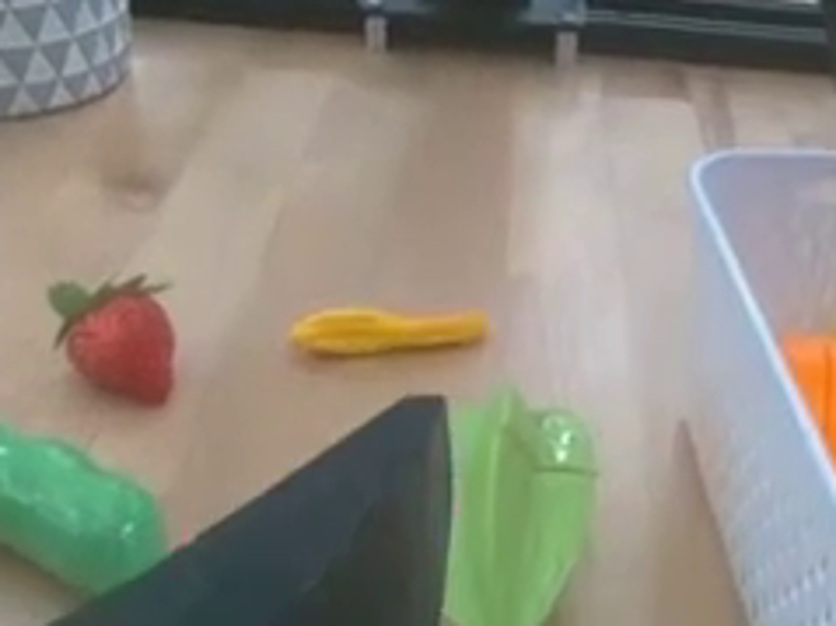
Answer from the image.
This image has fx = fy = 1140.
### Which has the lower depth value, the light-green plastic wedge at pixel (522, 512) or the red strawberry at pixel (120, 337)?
light-green plastic wedge

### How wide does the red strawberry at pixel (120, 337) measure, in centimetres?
3.2

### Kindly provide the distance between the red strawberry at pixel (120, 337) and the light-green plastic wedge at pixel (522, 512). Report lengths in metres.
0.146

